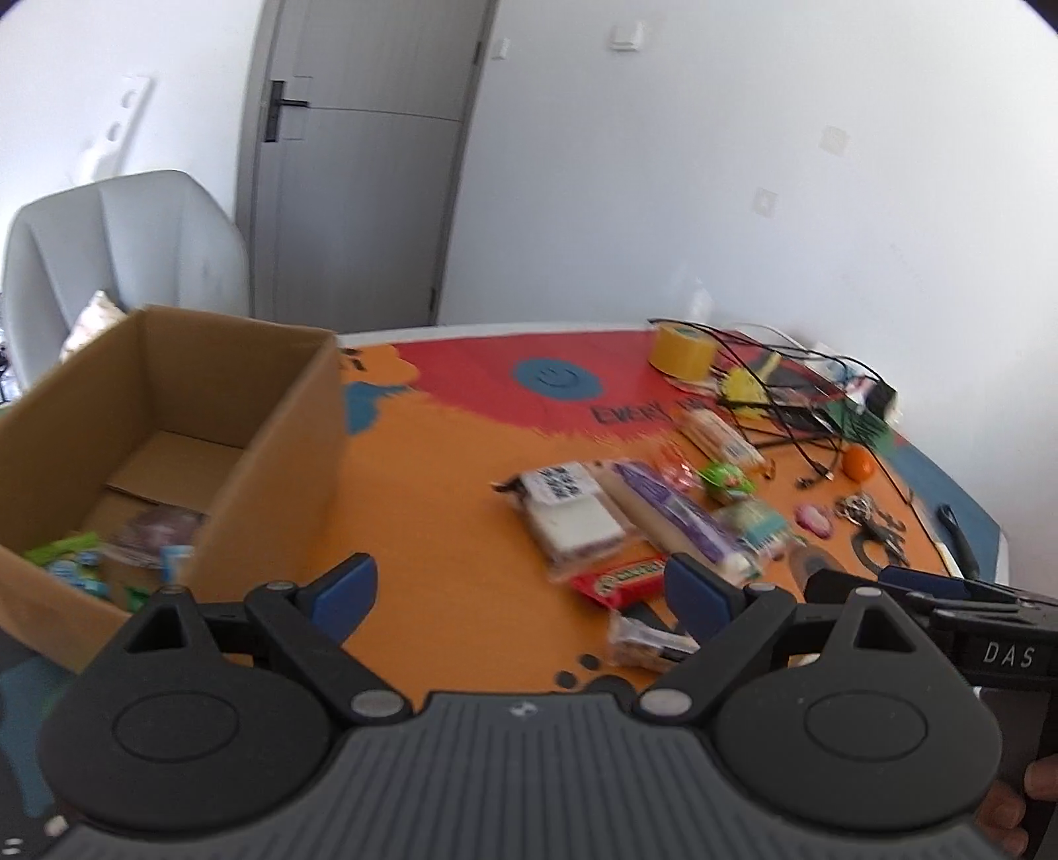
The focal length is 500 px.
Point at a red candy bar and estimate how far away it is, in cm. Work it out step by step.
Location: (619, 586)
Edges: (616, 566), (626, 607)
Size in the image = sqrt((626 - 616)^2 + (607 - 566)^2) = 42 px
Actual size ≈ 2.4 cm
Distance = focal length * actual size / size in the image = 500 * 2.4 / 42 = 28.6 cm
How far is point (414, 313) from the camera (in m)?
2.082
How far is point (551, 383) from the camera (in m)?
0.495
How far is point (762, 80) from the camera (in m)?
0.707
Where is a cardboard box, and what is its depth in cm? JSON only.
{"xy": [218, 416], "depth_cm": 29.1}
